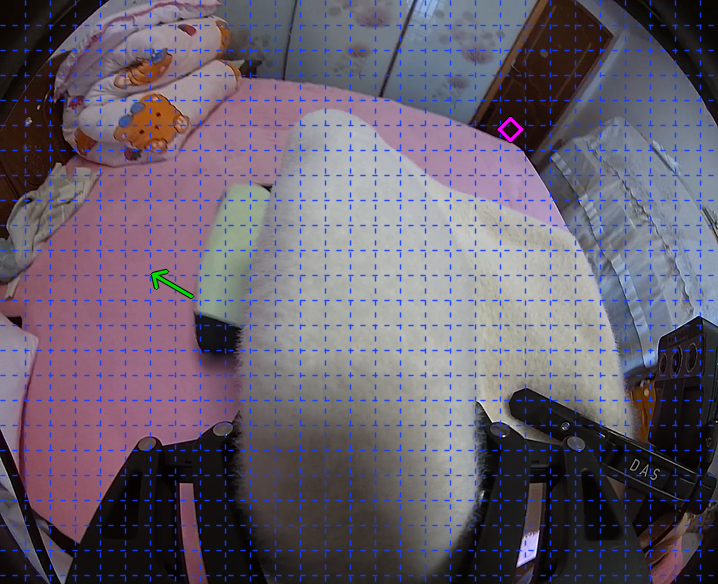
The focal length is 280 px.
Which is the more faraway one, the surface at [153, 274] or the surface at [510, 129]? The surface at [510, 129].
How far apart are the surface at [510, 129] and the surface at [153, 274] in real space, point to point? ~311.5 centimetres.
